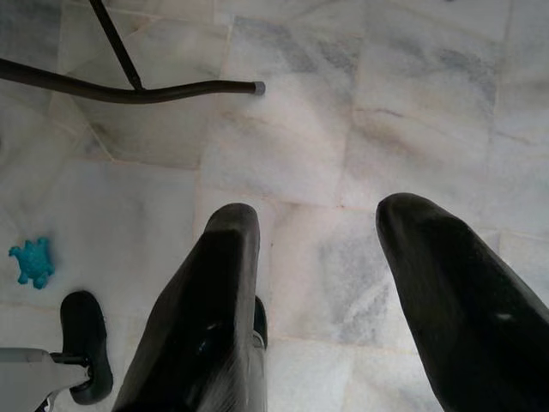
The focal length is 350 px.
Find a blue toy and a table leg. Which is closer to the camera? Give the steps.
Blue toy: at (33, 261), depth ≈ 62.6 cm
Table leg: at (129, 93), depth ≈ 51.9 cm
Depths: 51.9 < 62.6
Answer: table leg
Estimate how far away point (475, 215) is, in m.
0.686
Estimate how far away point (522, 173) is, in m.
0.698
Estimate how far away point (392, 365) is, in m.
0.645
